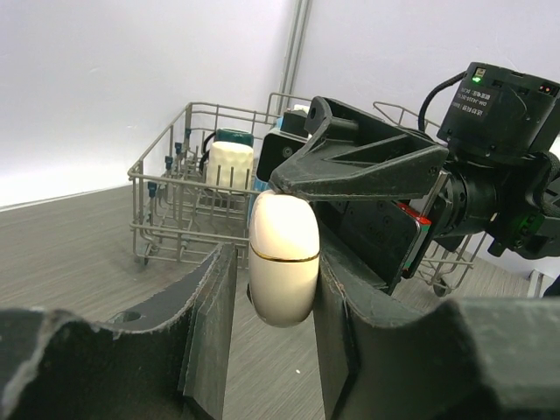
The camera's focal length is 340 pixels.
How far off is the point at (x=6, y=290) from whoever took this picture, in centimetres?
I'd estimate 41.4 centimetres.
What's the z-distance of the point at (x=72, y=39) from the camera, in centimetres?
About 55.2 centimetres.
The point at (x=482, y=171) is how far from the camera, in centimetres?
Approximately 23.3 centimetres.
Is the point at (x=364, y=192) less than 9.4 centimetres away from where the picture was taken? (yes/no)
No.
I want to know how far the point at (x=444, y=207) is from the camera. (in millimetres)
About 198 millimetres.
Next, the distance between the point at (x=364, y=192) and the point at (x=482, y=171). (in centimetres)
Close to 14.0 centimetres.
